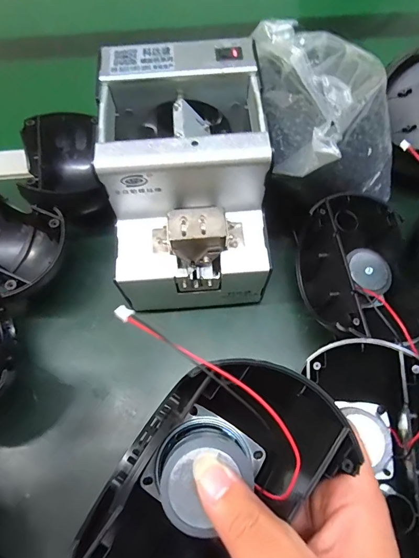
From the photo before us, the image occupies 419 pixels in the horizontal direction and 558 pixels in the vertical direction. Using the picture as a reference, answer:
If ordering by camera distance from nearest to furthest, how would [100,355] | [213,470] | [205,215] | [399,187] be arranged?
[213,470], [205,215], [100,355], [399,187]

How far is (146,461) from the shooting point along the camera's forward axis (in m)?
0.17

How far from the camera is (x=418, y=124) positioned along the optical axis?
36.4cm

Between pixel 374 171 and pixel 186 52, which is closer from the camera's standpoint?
pixel 186 52

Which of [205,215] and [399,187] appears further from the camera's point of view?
[399,187]

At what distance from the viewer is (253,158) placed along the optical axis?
251 millimetres

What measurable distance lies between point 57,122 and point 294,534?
1.385ft

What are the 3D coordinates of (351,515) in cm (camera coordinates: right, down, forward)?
(6.3, 10.5, 16.1)

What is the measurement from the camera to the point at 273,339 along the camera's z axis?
1.132 feet

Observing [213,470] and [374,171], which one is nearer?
[213,470]

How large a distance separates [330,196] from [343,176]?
19 mm

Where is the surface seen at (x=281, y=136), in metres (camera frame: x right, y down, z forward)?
(0.056, -0.111, 0.285)

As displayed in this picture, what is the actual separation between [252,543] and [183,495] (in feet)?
0.13

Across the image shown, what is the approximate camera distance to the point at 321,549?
0.506ft

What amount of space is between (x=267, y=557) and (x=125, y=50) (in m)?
0.34

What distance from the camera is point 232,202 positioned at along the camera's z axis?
308 mm

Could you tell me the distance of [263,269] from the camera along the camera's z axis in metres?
0.29

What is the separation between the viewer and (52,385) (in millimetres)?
327

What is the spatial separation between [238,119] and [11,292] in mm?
241

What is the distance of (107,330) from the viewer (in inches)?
13.61

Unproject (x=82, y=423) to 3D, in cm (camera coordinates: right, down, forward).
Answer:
(-11.2, 12.8, 32.2)

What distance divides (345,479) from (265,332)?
0.584ft

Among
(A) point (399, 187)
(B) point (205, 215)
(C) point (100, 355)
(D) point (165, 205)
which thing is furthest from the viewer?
(A) point (399, 187)
